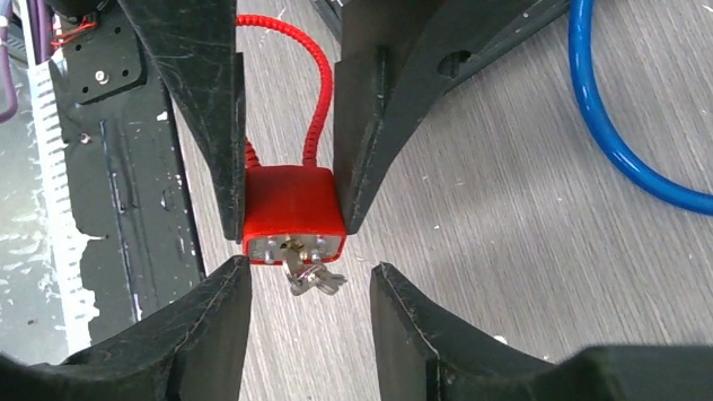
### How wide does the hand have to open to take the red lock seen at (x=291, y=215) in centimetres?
3.1

